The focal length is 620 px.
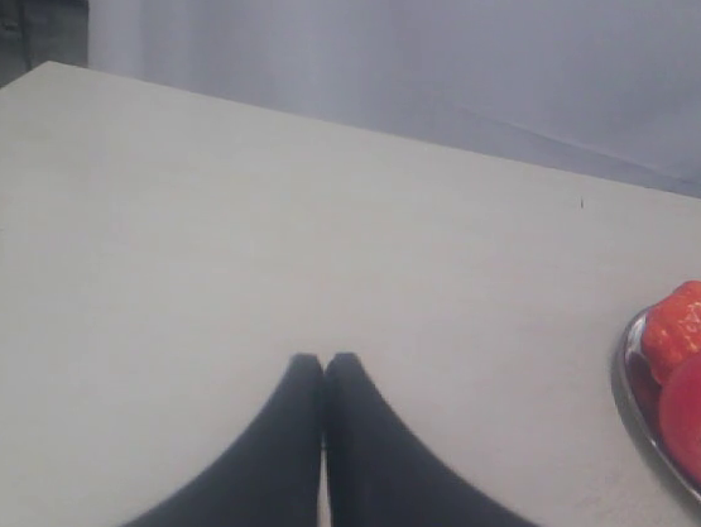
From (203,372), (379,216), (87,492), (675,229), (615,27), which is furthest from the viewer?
(615,27)

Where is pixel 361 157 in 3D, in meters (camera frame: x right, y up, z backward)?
(0.011, 0.106, -0.616)

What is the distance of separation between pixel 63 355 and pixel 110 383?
3.5 centimetres

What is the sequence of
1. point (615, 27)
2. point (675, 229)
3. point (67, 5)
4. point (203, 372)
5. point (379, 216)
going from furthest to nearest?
point (67, 5), point (615, 27), point (675, 229), point (379, 216), point (203, 372)

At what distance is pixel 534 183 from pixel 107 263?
0.43 metres

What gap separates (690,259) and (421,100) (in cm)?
49.2

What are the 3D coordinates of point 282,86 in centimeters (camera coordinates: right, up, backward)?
(-10.3, 26.7, -92.9)

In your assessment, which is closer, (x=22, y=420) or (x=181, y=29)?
(x=22, y=420)

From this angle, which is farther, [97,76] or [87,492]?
[97,76]

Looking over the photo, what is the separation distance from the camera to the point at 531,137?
3.169 ft

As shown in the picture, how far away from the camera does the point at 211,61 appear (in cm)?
91.7

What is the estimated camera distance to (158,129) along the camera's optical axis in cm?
58.2

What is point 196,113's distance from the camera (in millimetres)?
627

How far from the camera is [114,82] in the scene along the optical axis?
25.60 inches

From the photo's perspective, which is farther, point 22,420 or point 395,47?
point 395,47

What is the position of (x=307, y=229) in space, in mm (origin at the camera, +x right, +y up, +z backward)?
(-34, 27, -488)

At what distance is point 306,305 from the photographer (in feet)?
1.36

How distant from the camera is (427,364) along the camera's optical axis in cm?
39.0

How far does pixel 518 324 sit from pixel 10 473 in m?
0.32

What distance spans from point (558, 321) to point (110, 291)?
307 mm

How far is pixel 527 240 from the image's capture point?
0.54m

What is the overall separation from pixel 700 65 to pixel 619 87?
0.344 ft

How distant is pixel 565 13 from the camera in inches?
34.05
